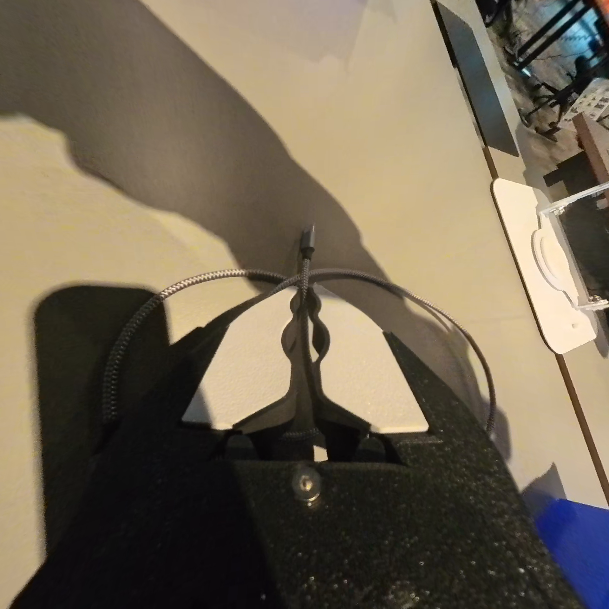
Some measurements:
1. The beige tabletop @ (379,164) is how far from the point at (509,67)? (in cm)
483.4 centimeters
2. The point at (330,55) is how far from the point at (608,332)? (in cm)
332.6 centimeters
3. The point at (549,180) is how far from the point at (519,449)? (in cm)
194.3 centimeters
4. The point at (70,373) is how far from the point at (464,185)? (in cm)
37.4 centimeters
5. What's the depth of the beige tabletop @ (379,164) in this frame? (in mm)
230 millimeters
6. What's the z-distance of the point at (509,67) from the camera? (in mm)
3213 millimeters
